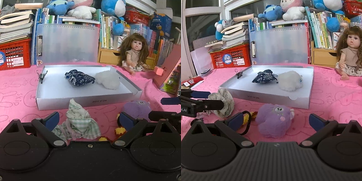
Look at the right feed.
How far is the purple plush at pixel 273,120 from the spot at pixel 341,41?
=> 17.4 inches
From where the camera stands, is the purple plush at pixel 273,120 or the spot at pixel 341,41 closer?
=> the purple plush at pixel 273,120
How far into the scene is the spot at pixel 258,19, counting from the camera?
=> 19.4 inches
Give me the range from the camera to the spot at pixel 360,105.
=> 7.9 inches
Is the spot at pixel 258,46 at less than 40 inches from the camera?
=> yes
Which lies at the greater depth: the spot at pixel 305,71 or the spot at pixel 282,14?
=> the spot at pixel 282,14
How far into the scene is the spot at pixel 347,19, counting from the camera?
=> 13.2 inches
